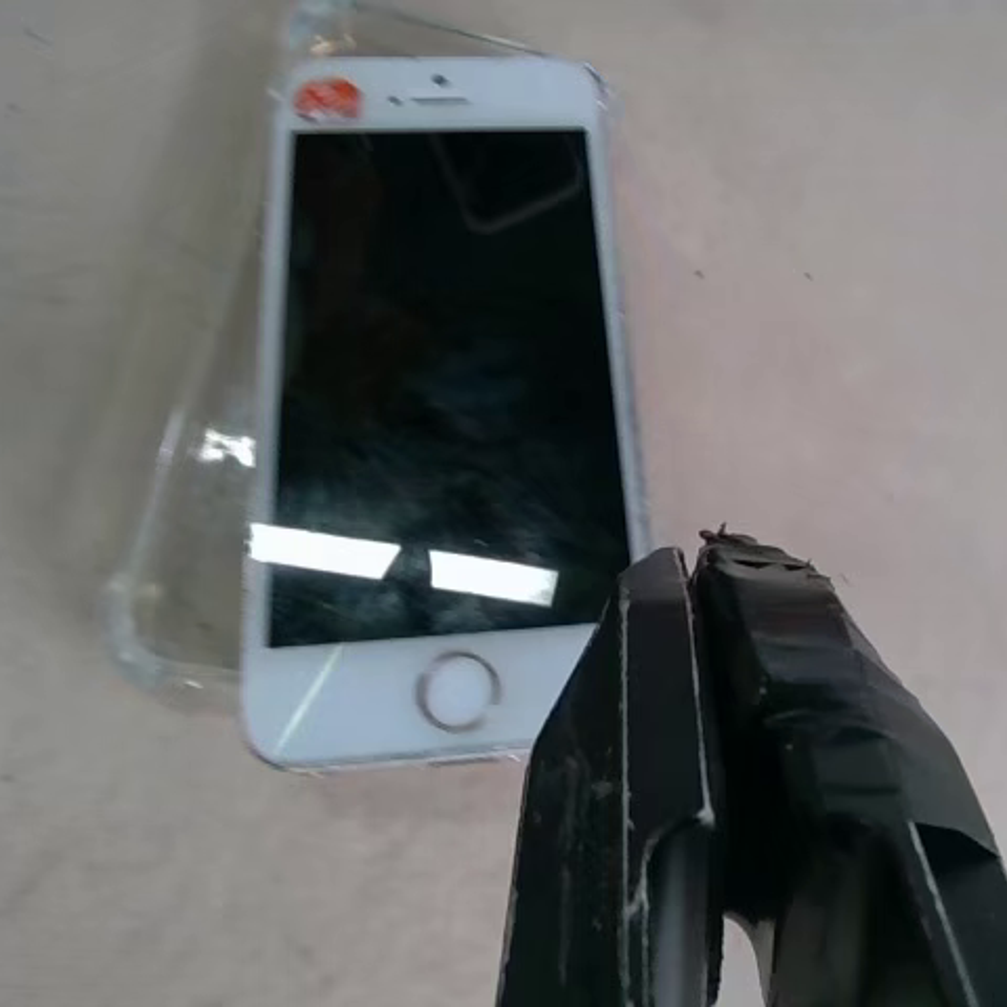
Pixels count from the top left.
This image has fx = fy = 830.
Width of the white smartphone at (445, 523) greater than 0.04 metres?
Yes.
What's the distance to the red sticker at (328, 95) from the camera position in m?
0.141 metres.
